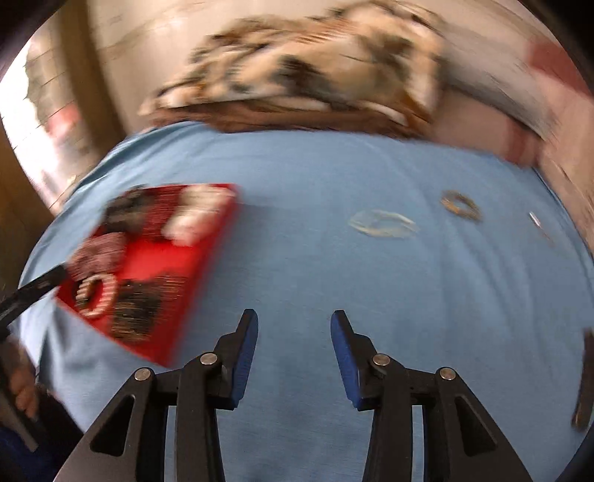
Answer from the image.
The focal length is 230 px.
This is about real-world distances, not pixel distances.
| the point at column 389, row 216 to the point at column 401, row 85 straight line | 35.2cm |
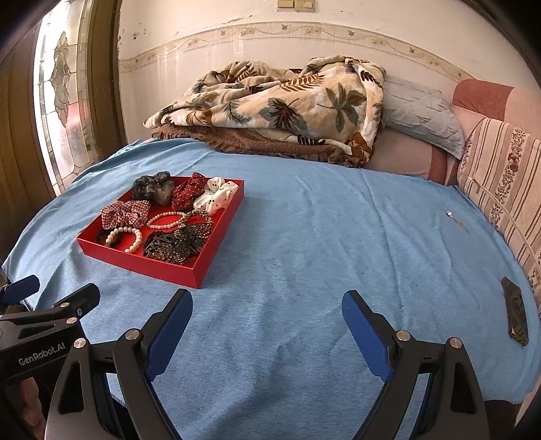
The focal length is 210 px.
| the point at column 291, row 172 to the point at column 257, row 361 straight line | 45.5cm |
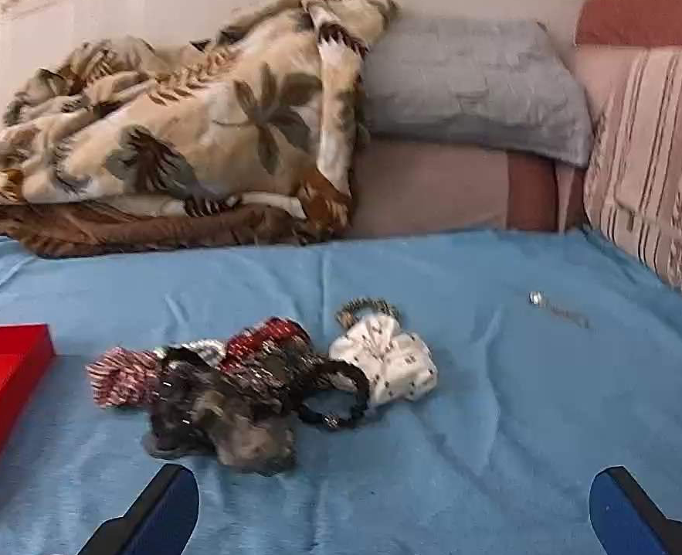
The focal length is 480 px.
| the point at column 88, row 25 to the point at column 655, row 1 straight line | 112.8cm |
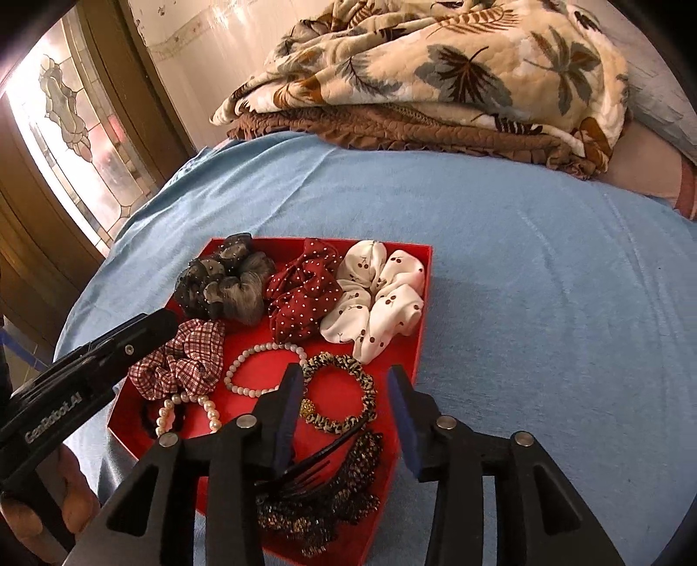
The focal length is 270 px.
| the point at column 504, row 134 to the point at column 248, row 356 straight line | 46.3cm |
